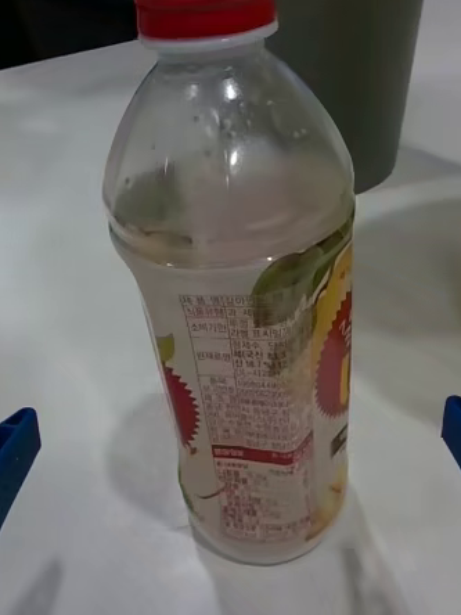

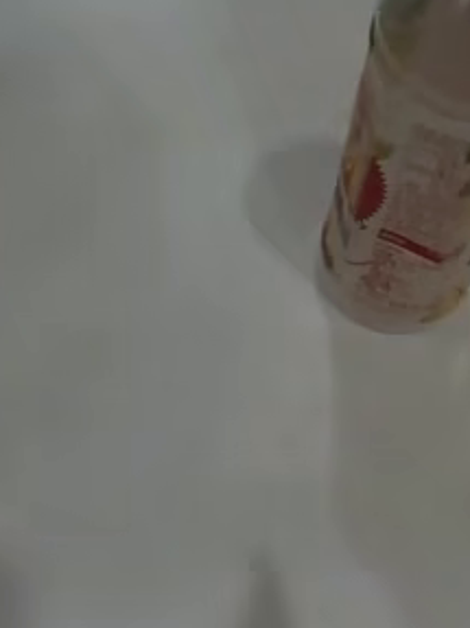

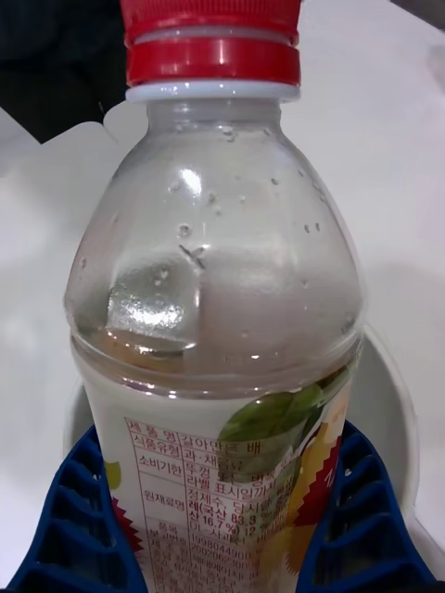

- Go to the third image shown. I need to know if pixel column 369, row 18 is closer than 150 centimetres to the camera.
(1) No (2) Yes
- 2
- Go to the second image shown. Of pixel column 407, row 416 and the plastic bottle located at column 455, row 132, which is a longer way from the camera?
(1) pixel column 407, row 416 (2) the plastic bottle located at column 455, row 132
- 1
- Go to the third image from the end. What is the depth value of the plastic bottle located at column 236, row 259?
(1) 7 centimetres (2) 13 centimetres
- 2
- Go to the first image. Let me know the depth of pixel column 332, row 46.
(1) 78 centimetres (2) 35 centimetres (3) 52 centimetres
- 2
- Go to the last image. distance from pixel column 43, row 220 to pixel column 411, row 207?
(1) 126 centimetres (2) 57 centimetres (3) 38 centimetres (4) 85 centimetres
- 2
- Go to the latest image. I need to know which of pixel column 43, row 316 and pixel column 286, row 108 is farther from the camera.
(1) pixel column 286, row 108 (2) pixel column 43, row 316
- 1
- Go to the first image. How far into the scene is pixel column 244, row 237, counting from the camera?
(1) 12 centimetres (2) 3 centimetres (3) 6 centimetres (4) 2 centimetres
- 1
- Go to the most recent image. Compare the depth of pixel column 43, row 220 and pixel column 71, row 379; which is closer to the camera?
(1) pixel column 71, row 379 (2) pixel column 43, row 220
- 1
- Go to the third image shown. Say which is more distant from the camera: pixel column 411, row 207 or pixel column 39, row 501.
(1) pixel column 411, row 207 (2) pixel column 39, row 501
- 1
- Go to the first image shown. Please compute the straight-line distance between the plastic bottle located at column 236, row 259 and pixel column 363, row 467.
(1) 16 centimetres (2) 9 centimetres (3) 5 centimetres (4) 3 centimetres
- 1
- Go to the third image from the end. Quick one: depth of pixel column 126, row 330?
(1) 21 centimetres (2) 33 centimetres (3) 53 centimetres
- 2
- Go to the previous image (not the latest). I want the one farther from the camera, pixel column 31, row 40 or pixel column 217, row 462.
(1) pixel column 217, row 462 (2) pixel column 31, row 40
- 2
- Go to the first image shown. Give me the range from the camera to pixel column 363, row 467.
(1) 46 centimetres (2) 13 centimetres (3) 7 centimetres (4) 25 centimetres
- 4
